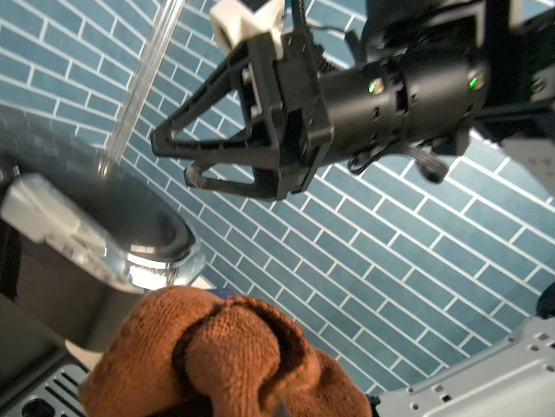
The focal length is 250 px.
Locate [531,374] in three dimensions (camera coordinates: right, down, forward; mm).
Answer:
(228, 141, 258)

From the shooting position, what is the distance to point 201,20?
2.016 feet

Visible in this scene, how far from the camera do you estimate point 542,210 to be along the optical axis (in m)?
0.535

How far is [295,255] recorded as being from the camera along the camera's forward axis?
60.6 centimetres

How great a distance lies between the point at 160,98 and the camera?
64.2cm

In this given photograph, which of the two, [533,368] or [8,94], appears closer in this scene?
[533,368]

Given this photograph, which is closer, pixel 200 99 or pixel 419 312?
pixel 200 99

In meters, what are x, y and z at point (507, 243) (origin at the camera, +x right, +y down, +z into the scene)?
(0.431, 0.064, 0.545)

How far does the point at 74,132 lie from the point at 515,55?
0.753m

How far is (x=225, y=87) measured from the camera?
5.42 inches

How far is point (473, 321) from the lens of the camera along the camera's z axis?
1.837 feet

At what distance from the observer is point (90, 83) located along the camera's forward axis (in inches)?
21.39

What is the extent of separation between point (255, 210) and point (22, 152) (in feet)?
1.642

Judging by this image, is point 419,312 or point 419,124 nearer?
point 419,124

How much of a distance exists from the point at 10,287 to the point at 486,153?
69.2 centimetres

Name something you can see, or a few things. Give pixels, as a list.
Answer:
- brown knitted cloth (222,361)

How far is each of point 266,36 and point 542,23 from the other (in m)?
0.144

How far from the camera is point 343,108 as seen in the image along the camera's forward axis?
0.478 feet
